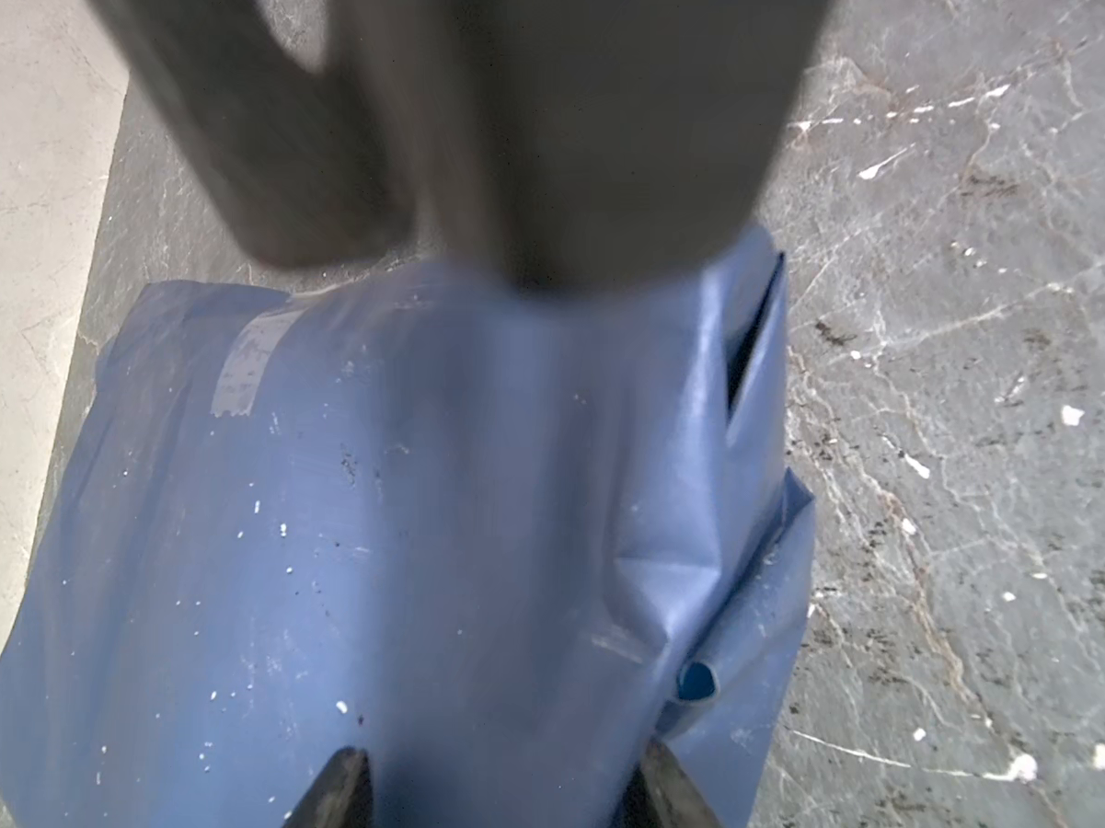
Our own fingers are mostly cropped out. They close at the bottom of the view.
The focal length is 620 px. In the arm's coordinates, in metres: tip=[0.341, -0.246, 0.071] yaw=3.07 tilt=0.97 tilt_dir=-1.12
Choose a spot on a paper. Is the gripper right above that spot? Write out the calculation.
Paper: pixel (334, 540)
Spot straight below the gripper: (500, 795)
Error right in the image ≈ -0.026 m
Error up in the image ≈ 0.038 m
Image right, in the arm's axes = (cos(yaw), sin(yaw)) = (cos(3.07), sin(3.07)) = (-0.997, 0.072)
Image up, in the arm's axes = (-sin(yaw), cos(yaw)) = (-0.072, -0.997)
Move = error right · image right + error up · image up = -0.026 · (-0.997, 0.072) + 0.038 · (-0.072, -0.997) = (0.023, -0.040) m
New position = tip + move = (0.341, -0.246) + (0.023, -0.040) = (0.364, -0.286) m
Distance to move = √(0.023² + (-0.040)²) = 0.046 m
Lined up (within 0.02 m)? 0.046 ≥ 0.02, so no
